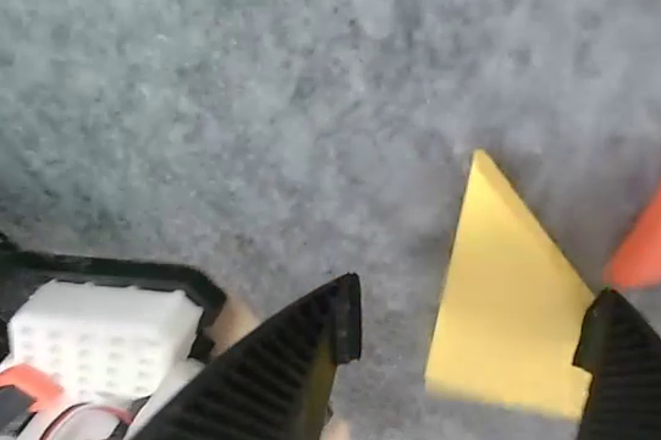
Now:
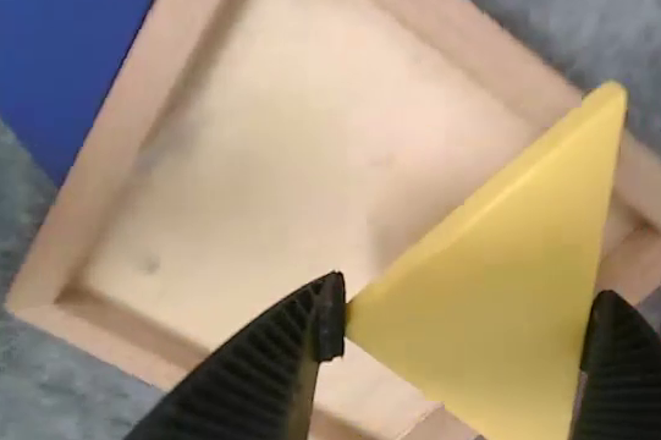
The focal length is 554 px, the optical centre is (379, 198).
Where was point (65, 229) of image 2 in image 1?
out of view
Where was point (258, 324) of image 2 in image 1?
on the gripper
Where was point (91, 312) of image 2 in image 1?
out of view
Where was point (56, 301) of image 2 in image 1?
out of view
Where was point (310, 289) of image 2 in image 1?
on the gripper
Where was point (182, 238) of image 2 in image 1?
out of view
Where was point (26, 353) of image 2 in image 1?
out of view
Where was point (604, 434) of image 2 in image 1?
on the gripper
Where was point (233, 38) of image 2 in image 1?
out of view
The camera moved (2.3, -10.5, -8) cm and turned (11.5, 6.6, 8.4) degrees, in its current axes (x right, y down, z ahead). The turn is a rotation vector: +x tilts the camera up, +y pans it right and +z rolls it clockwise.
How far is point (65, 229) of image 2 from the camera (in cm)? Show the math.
Same point in image 1: out of view, so can't triangulate
Depth ≈ 13.8 cm
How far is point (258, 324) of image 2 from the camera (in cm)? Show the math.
Same point in image 1: it moves with the camera, so can't triangulate
Depth ≈ 10.6 cm
